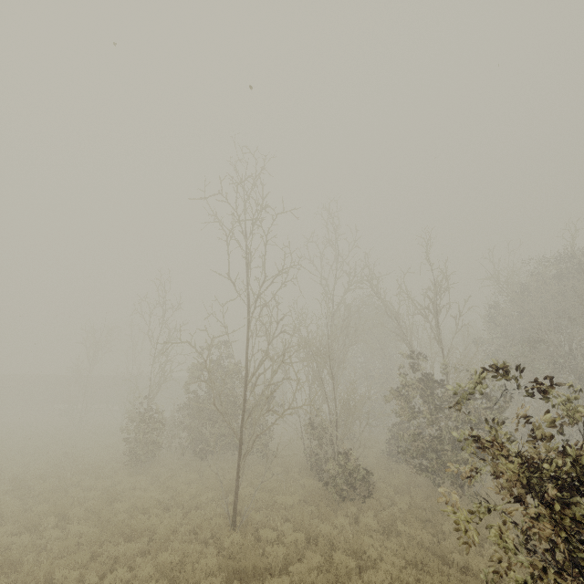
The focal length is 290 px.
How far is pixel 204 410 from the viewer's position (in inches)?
695

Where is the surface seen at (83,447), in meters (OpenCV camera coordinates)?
(-14.62, 10.91, 20.47)

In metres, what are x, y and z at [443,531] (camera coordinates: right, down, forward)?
(4.96, 7.82, 9.53)

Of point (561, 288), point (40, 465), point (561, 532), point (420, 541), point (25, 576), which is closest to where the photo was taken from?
point (561, 532)

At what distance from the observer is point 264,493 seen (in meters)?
11.9

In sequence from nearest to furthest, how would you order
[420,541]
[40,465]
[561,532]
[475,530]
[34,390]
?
[561,532] → [475,530] → [420,541] → [40,465] → [34,390]

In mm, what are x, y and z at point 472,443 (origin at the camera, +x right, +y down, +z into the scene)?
(2652, 2222, 4297)

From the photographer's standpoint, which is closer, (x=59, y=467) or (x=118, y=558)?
(x=118, y=558)

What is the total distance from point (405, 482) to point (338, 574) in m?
7.78

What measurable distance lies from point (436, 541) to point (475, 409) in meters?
5.08

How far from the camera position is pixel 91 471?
14734mm

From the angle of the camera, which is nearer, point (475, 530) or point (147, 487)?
point (475, 530)

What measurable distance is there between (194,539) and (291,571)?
11.5 feet

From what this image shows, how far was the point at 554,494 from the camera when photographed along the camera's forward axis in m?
3.08

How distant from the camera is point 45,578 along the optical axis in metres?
6.85

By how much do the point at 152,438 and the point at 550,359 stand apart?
23.2m

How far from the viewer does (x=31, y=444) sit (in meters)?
20.9

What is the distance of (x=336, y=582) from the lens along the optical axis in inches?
277

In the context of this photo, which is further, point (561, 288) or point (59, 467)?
point (561, 288)

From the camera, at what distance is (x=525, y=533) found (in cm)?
396

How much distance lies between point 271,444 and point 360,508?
1098 centimetres

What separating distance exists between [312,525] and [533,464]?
884cm
